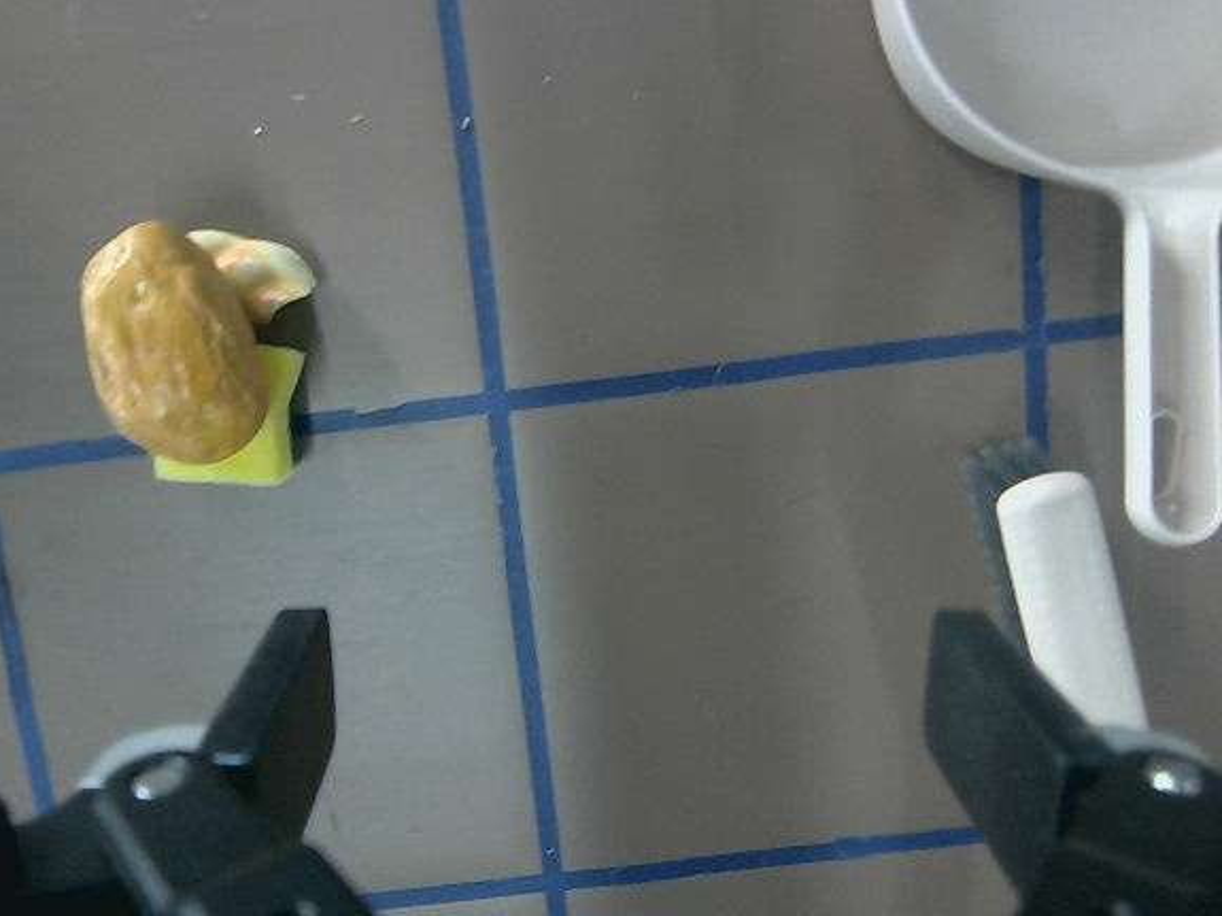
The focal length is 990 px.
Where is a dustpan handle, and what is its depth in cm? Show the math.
Location: (1172, 315)
Edges: (1170, 194), (1170, 543)
Size in the image = 543 - 194 = 349 px
Real size ≈ 14.2 cm
Distance = focal length * real size / size in the image = 990 * 14.2 / 349 = 40.3 cm
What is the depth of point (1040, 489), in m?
0.390
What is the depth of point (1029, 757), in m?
0.110
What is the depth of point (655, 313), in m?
0.446
